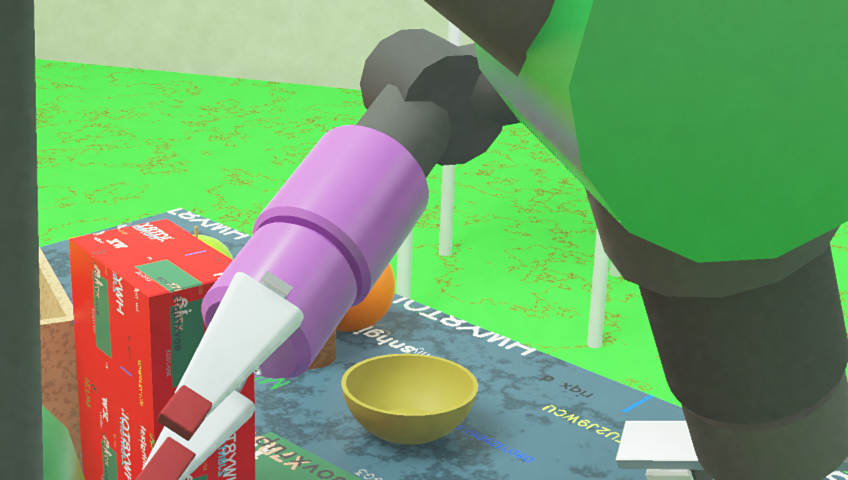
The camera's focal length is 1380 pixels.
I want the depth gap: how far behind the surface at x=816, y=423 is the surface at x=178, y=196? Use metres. 2.894
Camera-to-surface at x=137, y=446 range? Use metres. 0.759
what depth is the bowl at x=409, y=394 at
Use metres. 0.966
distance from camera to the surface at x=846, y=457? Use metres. 0.487
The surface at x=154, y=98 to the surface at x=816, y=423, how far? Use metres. 3.885
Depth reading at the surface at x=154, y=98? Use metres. 4.201
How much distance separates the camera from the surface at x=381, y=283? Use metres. 1.059
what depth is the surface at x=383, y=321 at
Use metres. 1.107
